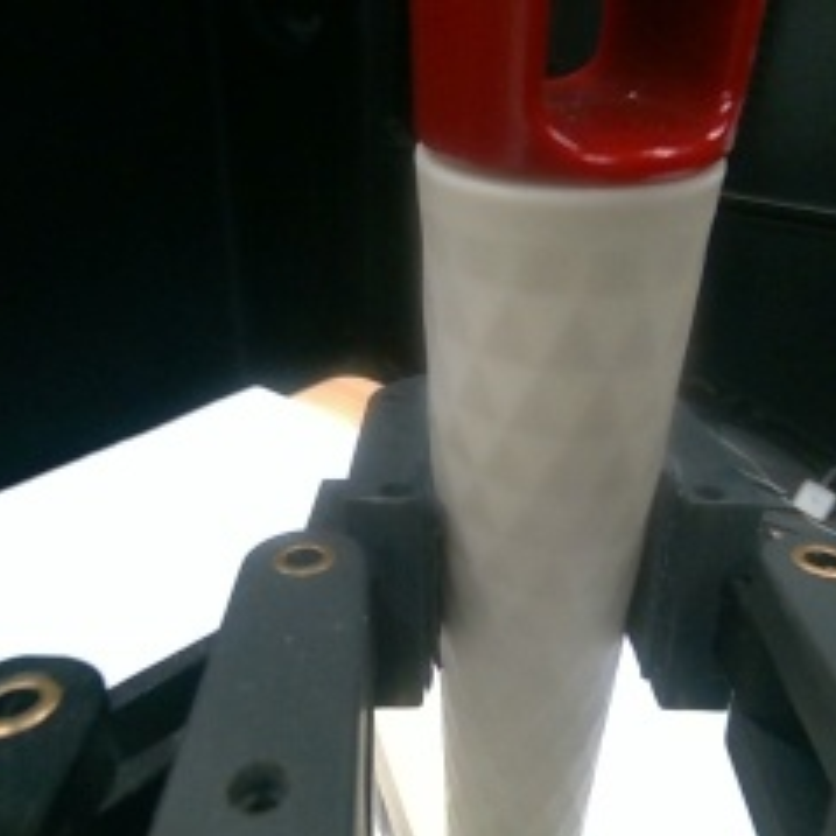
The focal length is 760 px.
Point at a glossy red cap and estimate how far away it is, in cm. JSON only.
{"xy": [631, 120], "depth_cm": 5.9}
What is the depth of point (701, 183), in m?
0.060
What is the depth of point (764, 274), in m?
1.700
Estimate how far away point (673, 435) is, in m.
0.089
